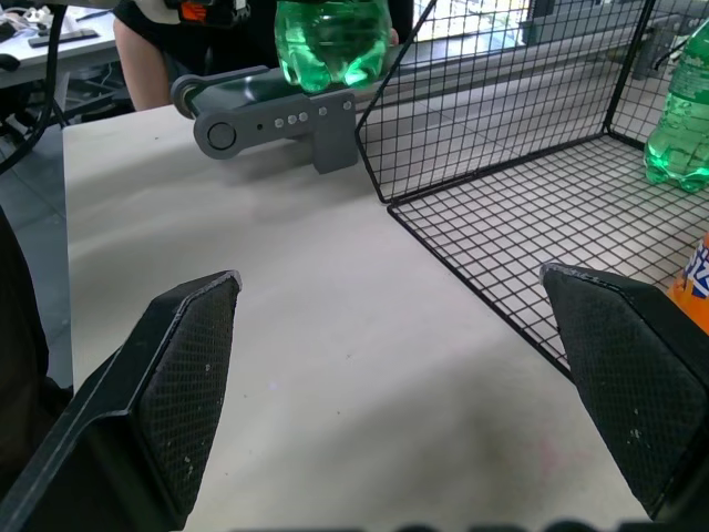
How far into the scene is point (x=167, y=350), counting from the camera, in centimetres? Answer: Around 6.5 centimetres.
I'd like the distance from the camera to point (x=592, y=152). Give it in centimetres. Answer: I'd say 41.4 centimetres.
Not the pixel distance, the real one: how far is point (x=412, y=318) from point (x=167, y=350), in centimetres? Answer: ~20.7 centimetres
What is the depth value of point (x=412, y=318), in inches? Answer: I'd estimate 10.3 inches.
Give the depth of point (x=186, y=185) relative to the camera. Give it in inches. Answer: Somewhere near 15.7 inches.
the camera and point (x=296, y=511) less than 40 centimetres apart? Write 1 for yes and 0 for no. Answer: 1
